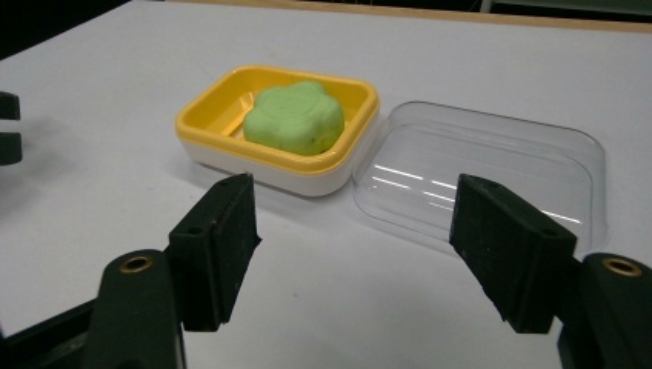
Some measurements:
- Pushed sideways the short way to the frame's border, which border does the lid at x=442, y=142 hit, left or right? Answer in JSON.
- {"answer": "right"}
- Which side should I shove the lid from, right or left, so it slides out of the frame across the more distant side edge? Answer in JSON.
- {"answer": "right"}
